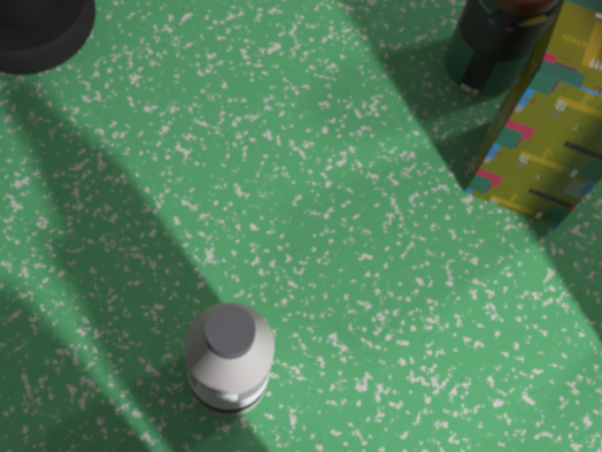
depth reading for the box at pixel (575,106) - 619 mm
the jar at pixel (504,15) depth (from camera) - 702 mm
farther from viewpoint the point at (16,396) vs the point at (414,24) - the point at (414,24)
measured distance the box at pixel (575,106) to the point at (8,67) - 427 mm
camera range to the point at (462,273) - 753 mm
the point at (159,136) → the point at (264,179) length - 90 mm
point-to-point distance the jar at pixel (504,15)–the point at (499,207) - 151 mm
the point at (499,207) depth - 775 mm
